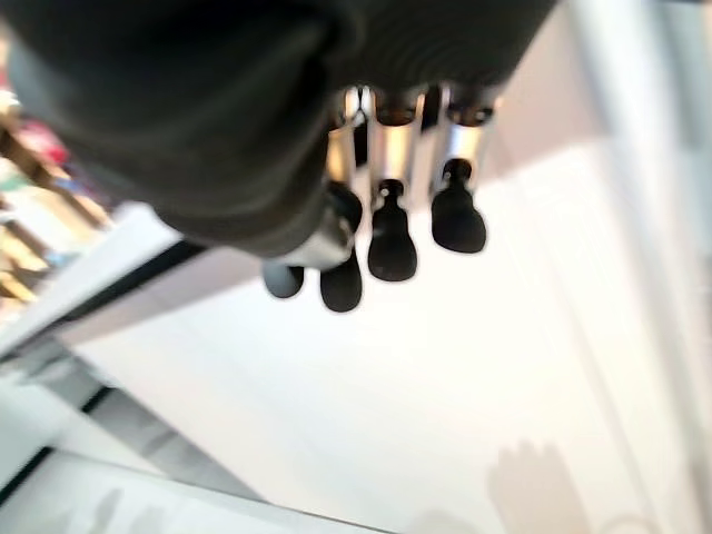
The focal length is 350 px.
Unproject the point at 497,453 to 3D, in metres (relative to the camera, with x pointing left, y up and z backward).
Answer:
(-0.195, -0.209, -0.434)

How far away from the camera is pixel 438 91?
0.15 metres

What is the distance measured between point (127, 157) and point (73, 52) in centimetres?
1.4

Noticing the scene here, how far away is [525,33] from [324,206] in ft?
0.17

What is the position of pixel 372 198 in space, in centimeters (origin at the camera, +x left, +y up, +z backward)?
(-1.4, 3.5, -14.5)

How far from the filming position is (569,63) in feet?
0.57

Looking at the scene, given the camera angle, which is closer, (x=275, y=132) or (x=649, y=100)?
(x=275, y=132)

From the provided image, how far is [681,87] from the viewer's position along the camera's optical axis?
0.16 meters

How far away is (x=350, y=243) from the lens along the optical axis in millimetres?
118

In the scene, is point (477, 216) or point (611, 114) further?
point (611, 114)

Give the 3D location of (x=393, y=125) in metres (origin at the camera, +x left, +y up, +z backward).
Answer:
(-0.019, 0.056, -0.123)

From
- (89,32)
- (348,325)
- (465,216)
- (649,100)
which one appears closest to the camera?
(89,32)

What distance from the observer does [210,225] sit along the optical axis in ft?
0.23

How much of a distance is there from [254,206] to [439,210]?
0.281 ft

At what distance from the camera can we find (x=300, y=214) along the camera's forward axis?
0.08 meters

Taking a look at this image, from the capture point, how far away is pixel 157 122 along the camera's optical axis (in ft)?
0.16

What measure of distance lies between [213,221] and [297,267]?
7.2 centimetres

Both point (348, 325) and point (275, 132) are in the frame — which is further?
point (348, 325)

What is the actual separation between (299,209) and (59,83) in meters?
0.04

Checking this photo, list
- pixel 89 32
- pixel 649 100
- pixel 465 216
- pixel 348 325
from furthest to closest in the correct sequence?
1. pixel 348 325
2. pixel 649 100
3. pixel 465 216
4. pixel 89 32

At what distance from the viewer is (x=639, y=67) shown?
165mm

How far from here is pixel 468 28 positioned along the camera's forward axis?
0.06 m

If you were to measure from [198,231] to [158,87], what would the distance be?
32 millimetres
